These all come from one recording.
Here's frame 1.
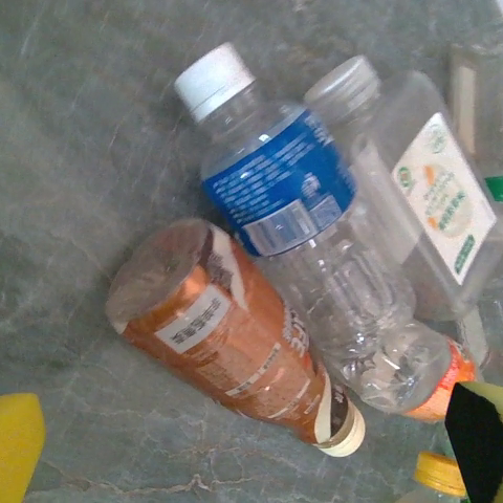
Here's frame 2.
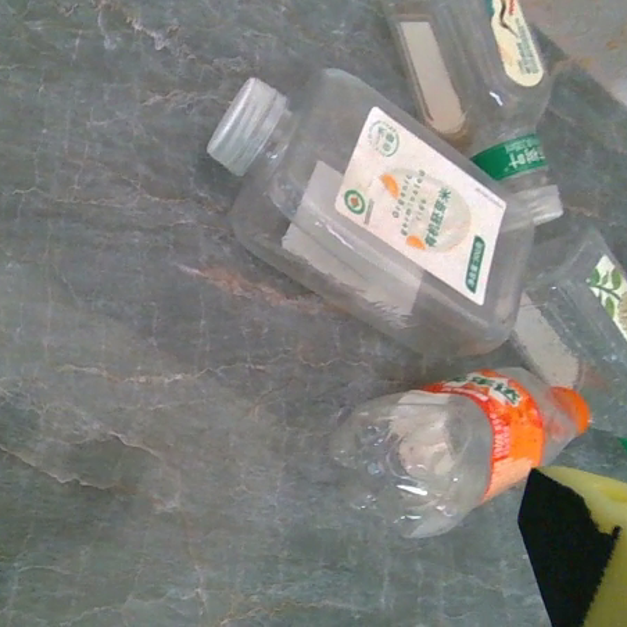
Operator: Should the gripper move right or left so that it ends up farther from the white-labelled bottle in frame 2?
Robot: left
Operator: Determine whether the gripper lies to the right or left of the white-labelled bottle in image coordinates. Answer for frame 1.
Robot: left
